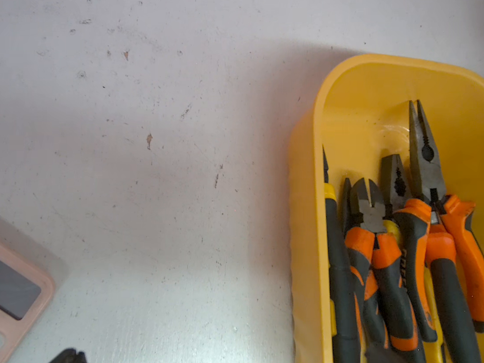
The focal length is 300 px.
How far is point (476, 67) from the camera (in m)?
0.297
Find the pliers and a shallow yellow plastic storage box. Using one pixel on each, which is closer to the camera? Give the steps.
Pliers: pixel (450, 237), depth ~ 21.8 cm
Shallow yellow plastic storage box: pixel (356, 122), depth ~ 25.3 cm
Depths: 21.8 < 25.3
Closer to the camera: pliers
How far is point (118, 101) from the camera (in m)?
0.215
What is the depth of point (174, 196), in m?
0.215
